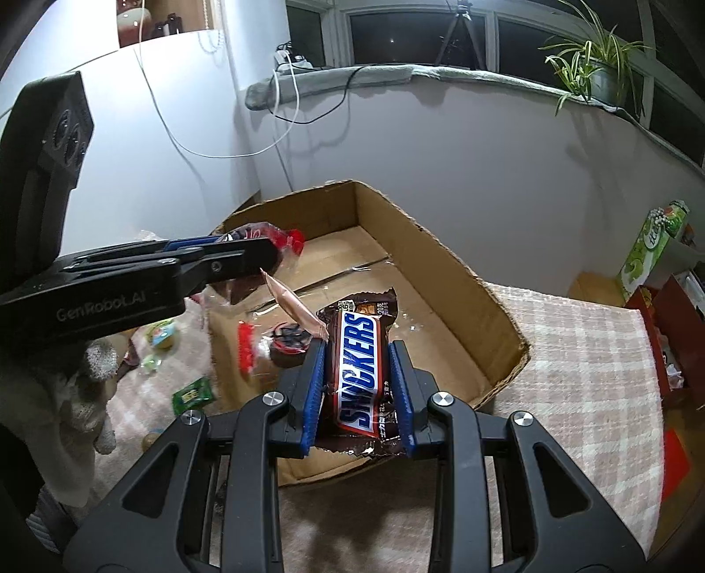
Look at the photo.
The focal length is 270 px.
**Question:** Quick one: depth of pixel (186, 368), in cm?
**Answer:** Roughly 20.4 centimetres.

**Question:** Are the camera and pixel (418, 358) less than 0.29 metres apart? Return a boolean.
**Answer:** True

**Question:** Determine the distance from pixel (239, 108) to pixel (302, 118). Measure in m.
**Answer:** Roughly 0.198 metres.

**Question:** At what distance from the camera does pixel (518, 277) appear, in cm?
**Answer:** Roughly 64.7 centimetres.

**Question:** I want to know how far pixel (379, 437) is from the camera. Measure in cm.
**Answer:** Roughly 9.0 centimetres.

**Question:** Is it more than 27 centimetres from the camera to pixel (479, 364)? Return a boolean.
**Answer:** False

